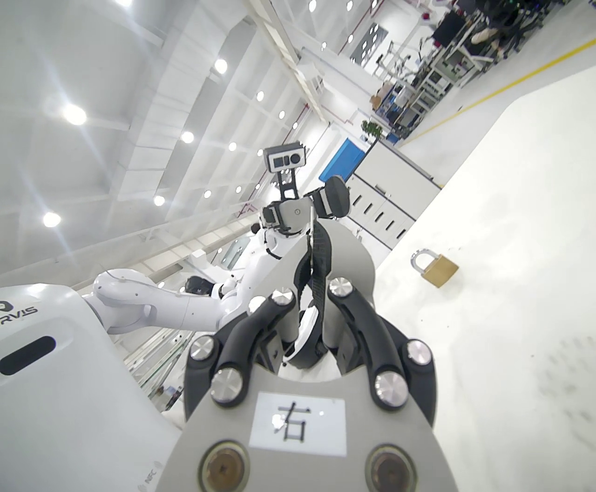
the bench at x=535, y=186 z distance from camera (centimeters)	27.7
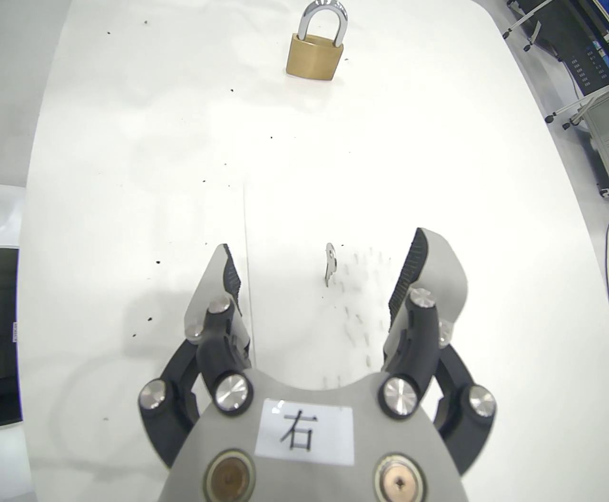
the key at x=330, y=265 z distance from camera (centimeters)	17.0
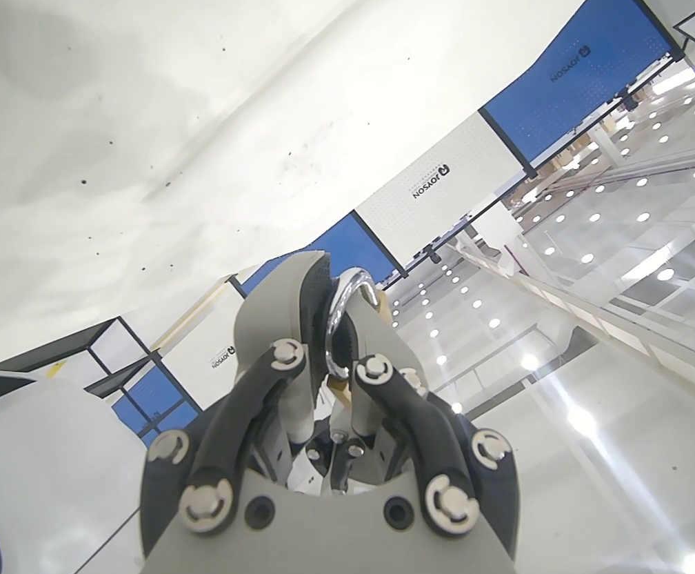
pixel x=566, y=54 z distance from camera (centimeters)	281.9
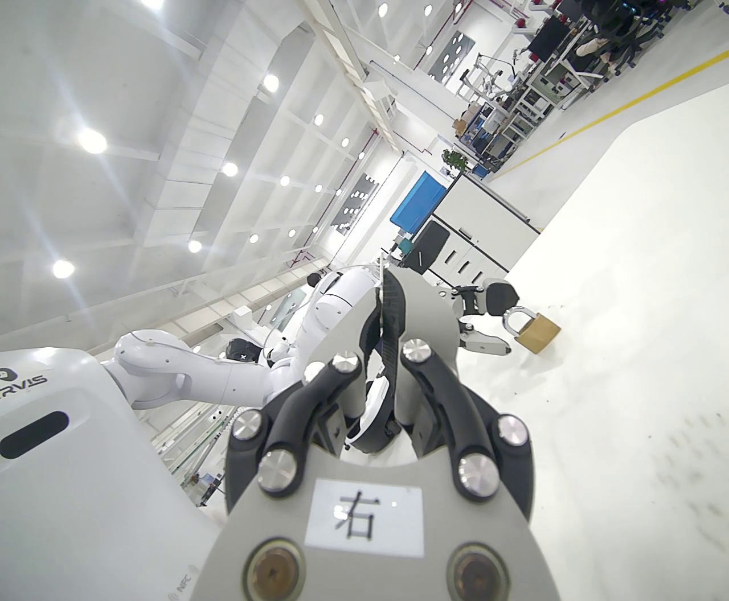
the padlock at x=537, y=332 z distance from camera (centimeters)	32.9
